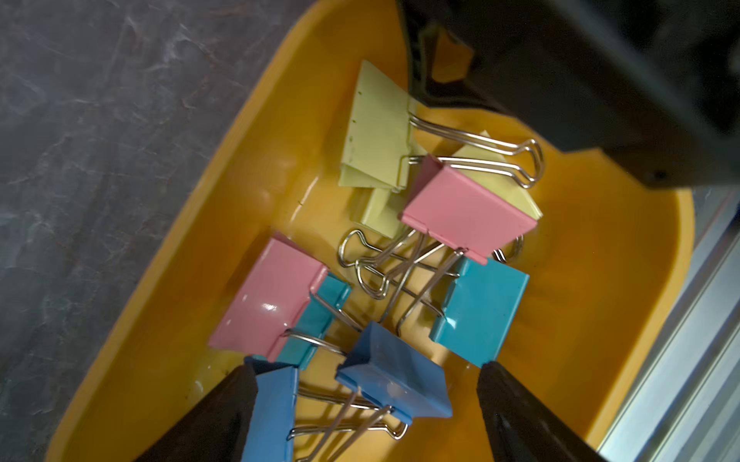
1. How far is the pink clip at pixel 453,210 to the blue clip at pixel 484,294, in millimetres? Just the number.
47
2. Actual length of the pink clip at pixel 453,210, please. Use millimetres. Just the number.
50
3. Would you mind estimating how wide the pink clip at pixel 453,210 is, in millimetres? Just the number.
31
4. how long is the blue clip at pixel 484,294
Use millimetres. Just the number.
50
